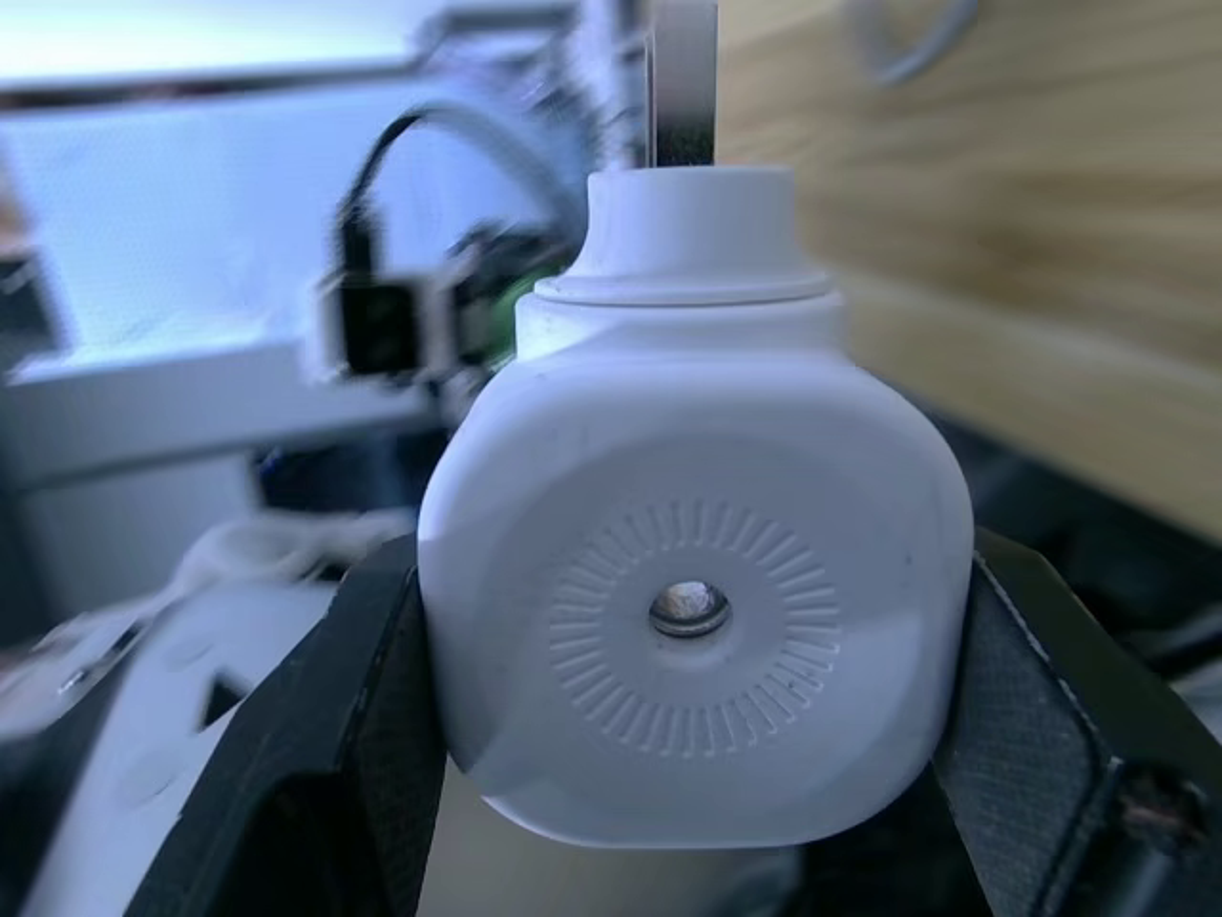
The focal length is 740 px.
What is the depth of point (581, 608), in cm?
7.6
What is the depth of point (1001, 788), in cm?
7.0
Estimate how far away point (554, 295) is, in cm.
7.4
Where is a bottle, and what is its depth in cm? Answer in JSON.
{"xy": [697, 533], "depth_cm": 7.4}
